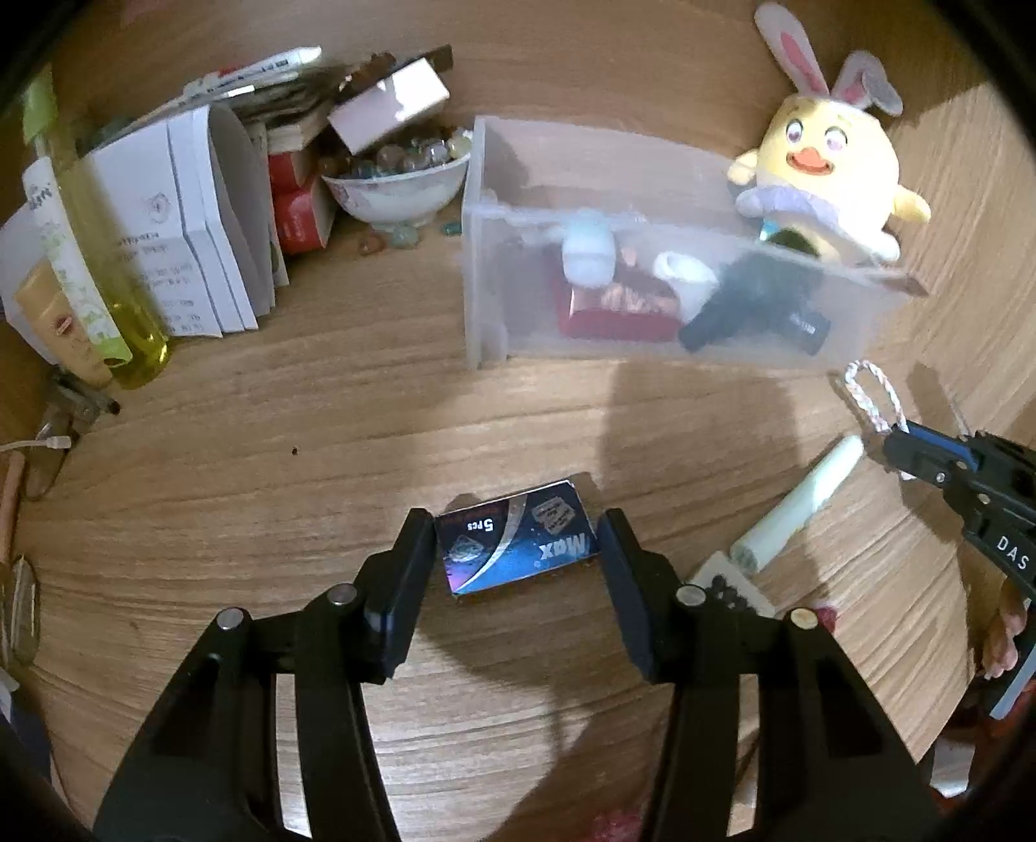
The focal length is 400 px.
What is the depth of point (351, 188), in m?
0.197
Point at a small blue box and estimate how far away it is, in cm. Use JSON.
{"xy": [516, 546], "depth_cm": 11.9}
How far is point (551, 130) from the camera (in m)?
0.214
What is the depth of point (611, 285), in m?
0.147
